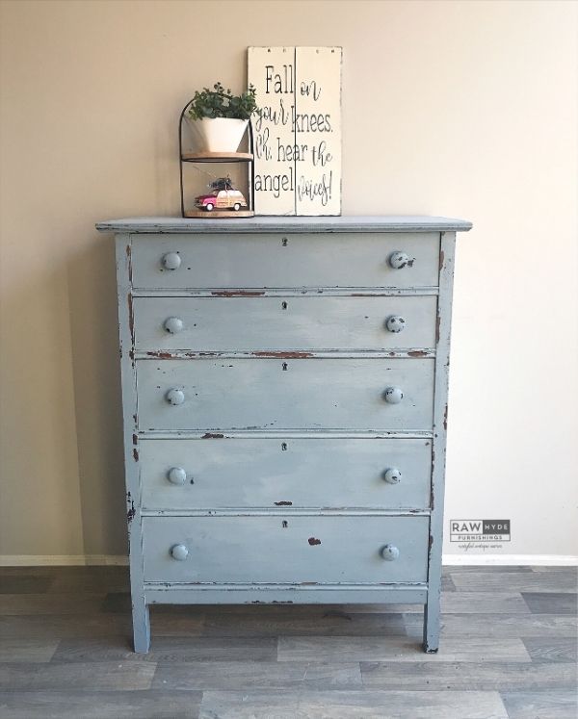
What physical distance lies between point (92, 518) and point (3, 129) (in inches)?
57.9

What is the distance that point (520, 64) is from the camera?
2.33 meters

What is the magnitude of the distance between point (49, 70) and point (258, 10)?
2.45 ft

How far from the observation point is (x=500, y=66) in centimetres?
233

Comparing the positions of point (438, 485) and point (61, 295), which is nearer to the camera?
point (438, 485)

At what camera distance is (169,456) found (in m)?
2.06

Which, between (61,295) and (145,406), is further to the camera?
(61,295)

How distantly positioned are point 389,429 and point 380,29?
1357mm

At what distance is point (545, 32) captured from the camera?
7.58 ft

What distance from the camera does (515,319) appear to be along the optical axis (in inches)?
98.8

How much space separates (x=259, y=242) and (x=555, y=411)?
4.50 ft

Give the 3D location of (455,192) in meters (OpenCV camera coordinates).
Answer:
(0.59, -0.59, 2.41)

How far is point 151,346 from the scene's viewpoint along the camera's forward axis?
1.99m

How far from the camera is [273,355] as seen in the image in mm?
1998

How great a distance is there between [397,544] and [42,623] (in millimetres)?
1238

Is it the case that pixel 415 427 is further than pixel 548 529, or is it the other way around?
pixel 548 529

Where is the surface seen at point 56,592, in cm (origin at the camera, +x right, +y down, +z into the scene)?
(-86, 86, 251)

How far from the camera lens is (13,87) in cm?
236

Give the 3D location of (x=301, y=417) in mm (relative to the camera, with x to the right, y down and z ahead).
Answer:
(36, 173, 2037)

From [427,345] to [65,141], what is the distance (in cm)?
145

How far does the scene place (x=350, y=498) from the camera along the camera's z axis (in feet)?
6.83
